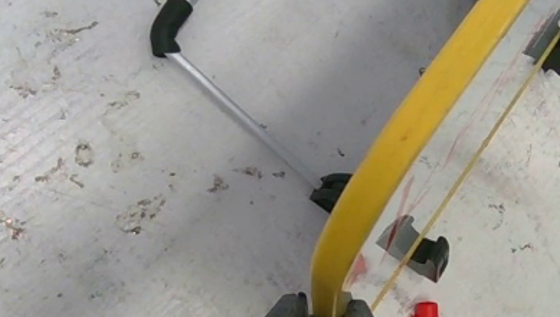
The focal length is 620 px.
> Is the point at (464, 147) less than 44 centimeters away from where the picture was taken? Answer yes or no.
yes
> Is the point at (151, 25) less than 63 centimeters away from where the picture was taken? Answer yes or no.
yes
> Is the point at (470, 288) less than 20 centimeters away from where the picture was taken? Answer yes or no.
no
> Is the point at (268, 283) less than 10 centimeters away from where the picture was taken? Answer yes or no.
no
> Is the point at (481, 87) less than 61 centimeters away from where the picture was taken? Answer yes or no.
yes
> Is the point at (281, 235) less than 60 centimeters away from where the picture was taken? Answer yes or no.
yes
